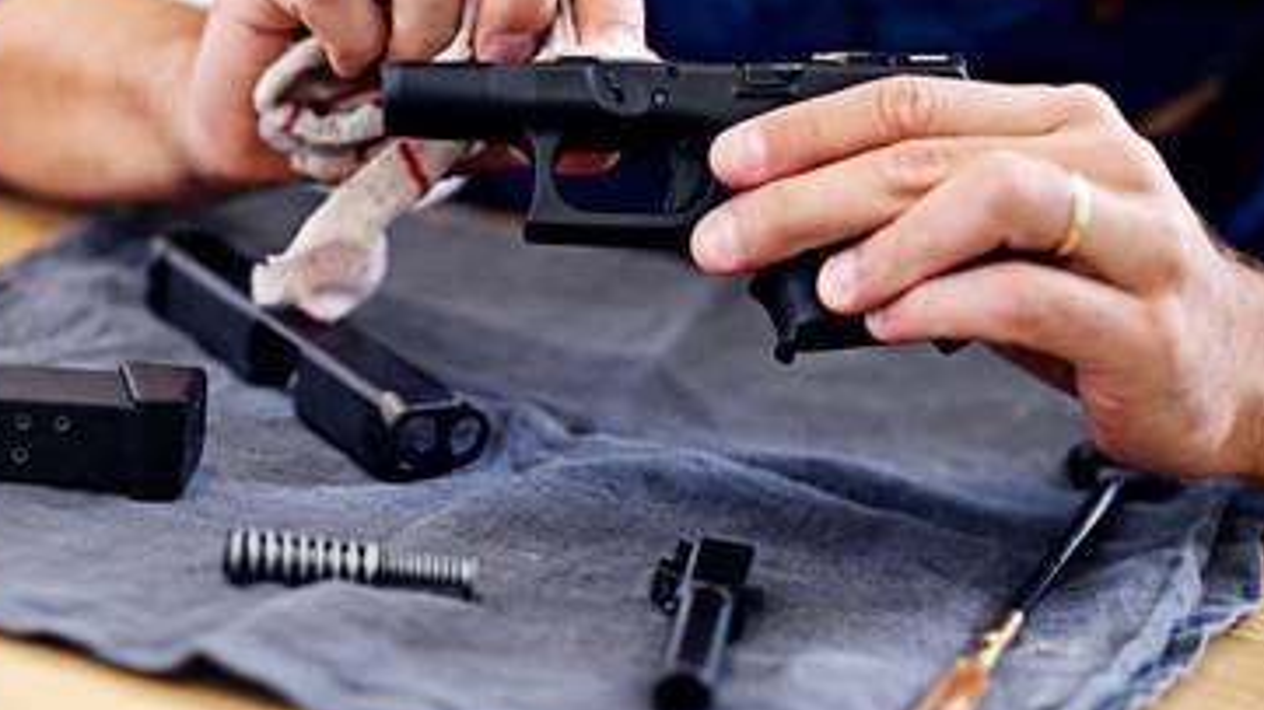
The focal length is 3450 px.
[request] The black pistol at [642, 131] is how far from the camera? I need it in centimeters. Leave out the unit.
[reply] 96.1
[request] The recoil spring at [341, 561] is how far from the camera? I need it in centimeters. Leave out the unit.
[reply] 90.6
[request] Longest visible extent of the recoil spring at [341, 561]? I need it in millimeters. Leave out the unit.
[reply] 66
